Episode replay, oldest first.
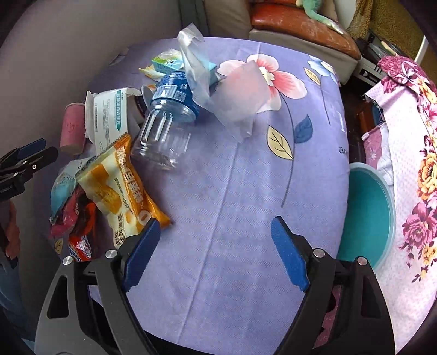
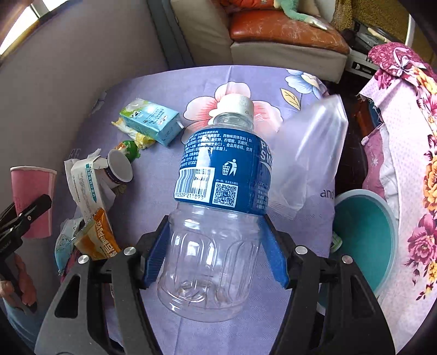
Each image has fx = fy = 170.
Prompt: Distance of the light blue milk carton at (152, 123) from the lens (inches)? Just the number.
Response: 9.4

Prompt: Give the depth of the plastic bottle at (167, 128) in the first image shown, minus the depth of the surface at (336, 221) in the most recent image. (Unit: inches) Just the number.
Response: -5.7

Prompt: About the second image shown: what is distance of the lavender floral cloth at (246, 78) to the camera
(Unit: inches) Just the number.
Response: 11.3

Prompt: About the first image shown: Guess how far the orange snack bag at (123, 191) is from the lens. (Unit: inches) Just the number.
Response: 6.7

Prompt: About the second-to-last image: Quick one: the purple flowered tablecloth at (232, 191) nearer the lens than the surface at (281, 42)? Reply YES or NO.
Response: YES

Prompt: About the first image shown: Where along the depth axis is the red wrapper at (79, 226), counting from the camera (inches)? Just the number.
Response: 6.4

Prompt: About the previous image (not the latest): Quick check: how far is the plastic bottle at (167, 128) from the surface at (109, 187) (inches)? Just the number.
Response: 4.1

